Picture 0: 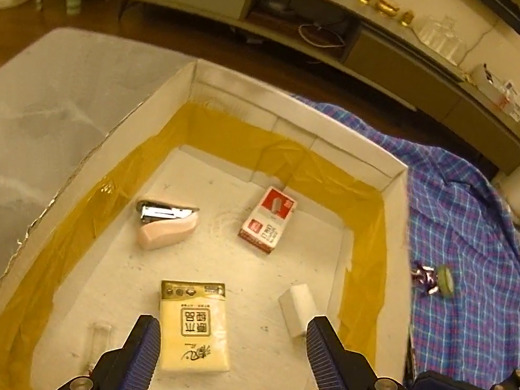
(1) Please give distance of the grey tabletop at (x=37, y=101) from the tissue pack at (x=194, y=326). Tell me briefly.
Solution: Straight line: 365 millimeters.
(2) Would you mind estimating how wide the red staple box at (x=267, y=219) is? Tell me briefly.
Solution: My estimate is 37 millimeters.
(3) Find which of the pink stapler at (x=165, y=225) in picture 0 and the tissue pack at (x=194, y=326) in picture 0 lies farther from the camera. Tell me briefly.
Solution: The pink stapler is deeper.
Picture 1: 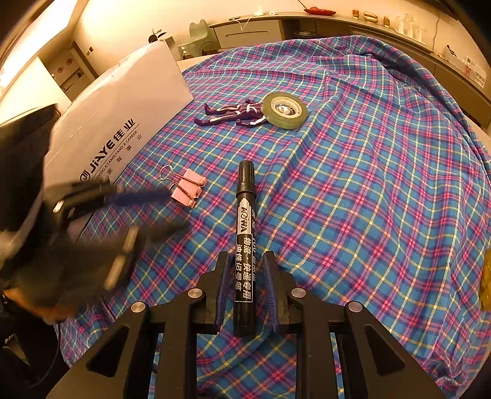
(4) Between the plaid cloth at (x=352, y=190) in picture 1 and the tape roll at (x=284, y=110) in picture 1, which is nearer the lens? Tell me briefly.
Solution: The plaid cloth, by the look of it.
